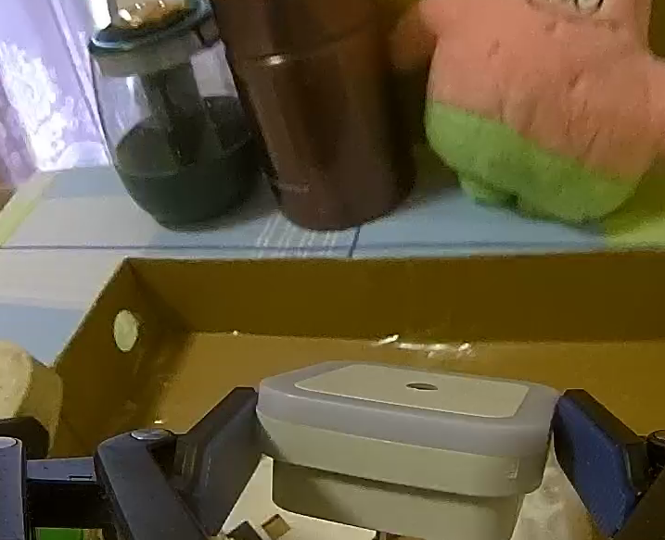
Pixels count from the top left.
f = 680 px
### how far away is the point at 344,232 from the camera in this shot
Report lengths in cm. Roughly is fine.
50

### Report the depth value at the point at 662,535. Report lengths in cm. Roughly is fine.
7

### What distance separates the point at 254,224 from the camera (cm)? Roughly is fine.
53

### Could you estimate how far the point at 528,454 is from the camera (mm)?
112

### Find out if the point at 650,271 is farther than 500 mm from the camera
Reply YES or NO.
NO.

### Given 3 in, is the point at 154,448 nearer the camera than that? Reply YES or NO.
NO.

